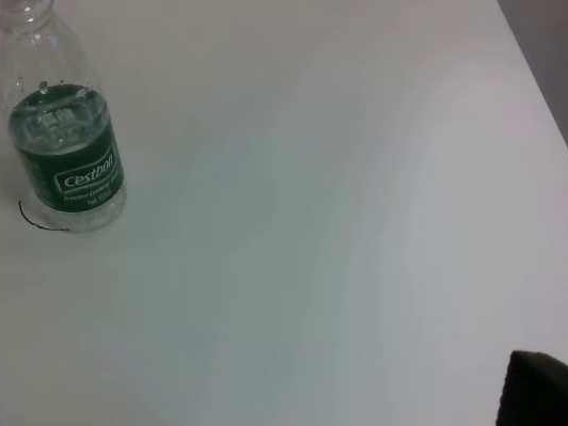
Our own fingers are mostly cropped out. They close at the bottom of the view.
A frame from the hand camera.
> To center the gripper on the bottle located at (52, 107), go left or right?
left
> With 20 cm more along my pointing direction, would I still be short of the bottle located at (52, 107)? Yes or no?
yes
